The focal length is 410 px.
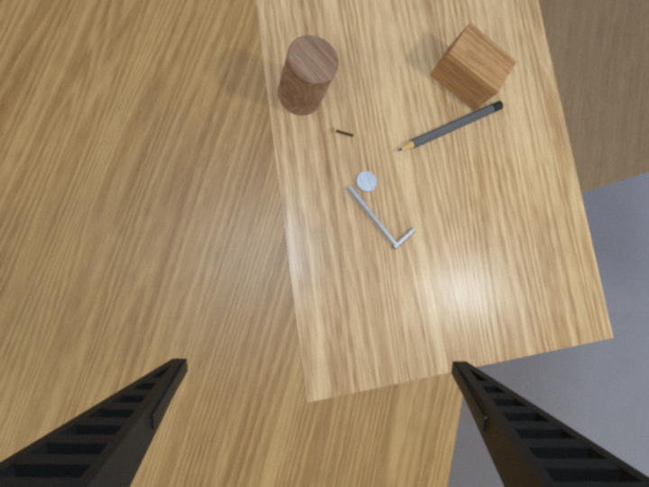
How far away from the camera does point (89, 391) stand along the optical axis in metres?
0.297

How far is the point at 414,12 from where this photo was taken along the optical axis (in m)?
0.422

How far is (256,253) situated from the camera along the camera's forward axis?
0.343 m

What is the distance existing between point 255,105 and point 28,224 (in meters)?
0.202

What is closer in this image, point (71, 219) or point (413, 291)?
point (71, 219)

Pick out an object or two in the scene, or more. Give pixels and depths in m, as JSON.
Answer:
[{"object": "block", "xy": [473, 68], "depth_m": 0.383}, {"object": "bolt", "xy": [341, 132], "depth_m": 0.376}, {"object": "hex key", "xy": [378, 222], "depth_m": 0.369}, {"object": "coin", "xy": [366, 181], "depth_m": 0.376}, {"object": "pencil", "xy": [452, 125], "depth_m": 0.401}, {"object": "cylinder", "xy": [306, 74], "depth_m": 0.316}]

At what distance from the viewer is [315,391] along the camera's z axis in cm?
33.7

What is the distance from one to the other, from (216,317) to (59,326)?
11.1 centimetres

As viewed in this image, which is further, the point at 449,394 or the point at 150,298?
the point at 449,394

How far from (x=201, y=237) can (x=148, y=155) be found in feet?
0.262

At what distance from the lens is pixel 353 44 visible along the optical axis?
1.304ft

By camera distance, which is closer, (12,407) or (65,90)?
(12,407)

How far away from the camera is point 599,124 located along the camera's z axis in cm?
146.5

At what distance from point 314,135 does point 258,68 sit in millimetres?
79

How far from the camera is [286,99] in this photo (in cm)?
35.4

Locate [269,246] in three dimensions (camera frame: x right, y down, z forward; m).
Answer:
(-0.047, 0.003, 0.346)

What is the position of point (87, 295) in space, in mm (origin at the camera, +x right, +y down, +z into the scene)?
(-178, 39, 306)

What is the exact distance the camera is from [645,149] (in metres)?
1.503
